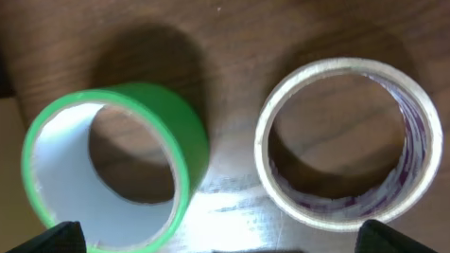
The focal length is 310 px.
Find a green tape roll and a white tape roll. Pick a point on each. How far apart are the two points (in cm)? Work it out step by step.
Green tape roll: at (129, 227), depth ≈ 18.1 cm
White tape roll: at (339, 214), depth ≈ 17.2 cm
Gap in the image plane ≈ 12.1 cm
Depth gap = 18.1 - 17.2 = 0.9 cm
Total distance = √(gap in the image plane² + depth gap²) = √(12.1² + 0.9²) = 12.1 cm
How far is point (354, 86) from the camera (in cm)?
16.9
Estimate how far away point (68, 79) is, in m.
0.197
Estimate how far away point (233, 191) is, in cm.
19.6
